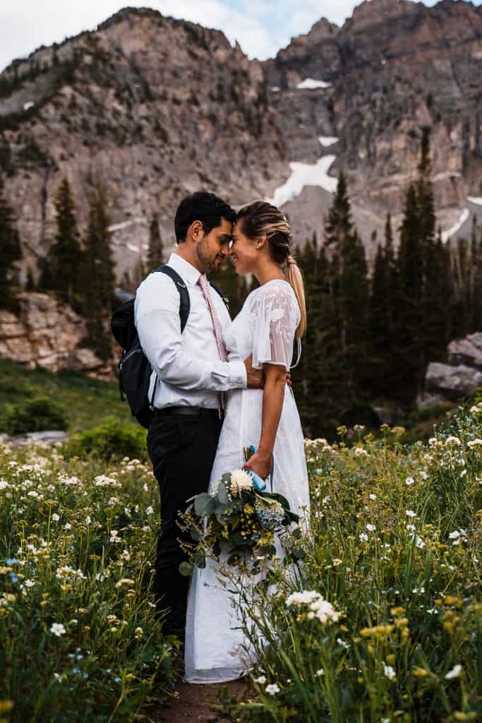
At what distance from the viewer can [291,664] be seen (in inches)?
101

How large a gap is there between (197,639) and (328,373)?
95.2 feet

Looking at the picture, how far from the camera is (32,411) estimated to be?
18.7 metres

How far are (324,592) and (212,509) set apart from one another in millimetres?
740

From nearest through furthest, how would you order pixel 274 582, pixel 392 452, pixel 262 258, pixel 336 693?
1. pixel 336 693
2. pixel 274 582
3. pixel 262 258
4. pixel 392 452

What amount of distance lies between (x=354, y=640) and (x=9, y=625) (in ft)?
5.04

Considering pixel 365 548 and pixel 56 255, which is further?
pixel 56 255

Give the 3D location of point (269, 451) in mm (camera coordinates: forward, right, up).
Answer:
(3670, 171, -544)

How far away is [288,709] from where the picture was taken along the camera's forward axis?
2.70 m

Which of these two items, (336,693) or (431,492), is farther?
(431,492)

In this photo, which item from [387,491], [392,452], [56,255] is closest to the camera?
[387,491]

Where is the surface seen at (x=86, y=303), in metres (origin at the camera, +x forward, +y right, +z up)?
(44.38, -11.31, 4.26)

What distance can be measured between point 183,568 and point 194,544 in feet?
1.79

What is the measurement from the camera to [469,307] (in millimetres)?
67188

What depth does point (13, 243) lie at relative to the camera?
4041 centimetres

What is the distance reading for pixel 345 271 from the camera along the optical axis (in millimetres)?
39906

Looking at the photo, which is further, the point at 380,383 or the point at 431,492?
the point at 380,383

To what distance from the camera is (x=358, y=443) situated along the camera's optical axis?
6.54 meters

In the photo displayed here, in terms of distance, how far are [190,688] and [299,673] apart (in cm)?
121

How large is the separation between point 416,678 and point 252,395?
1.85 metres

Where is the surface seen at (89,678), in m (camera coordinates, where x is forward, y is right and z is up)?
(2.84, -0.71, -1.48)

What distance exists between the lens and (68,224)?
152 ft

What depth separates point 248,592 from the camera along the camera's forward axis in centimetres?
332
